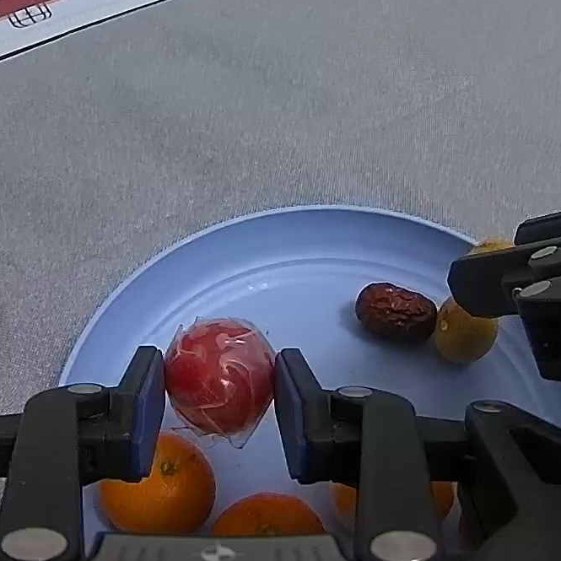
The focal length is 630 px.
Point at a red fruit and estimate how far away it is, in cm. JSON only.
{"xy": [220, 364], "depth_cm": 15.1}
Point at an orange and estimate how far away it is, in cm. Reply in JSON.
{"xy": [267, 512], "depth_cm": 18.0}
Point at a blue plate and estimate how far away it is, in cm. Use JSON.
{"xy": [290, 272], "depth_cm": 27.1}
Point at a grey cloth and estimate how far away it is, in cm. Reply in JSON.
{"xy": [487, 78], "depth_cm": 38.7}
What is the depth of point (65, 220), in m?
0.312
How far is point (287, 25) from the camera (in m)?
0.439
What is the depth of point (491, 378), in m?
0.231
